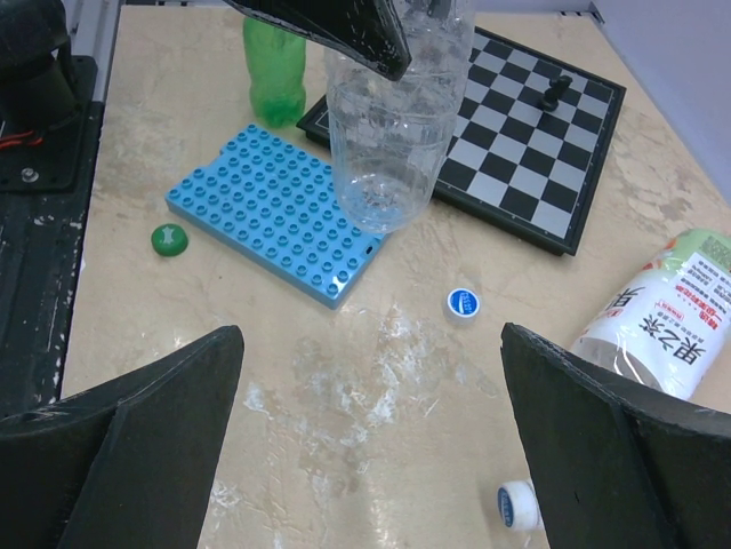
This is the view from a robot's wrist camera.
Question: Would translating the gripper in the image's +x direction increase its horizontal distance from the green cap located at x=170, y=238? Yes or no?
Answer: Yes

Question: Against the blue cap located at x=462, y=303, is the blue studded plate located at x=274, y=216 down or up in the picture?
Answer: up

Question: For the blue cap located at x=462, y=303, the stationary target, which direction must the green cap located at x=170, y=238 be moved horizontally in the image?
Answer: right

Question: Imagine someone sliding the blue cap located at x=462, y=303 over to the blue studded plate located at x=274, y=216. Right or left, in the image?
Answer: left

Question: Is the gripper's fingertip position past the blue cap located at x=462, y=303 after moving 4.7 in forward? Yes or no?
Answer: No

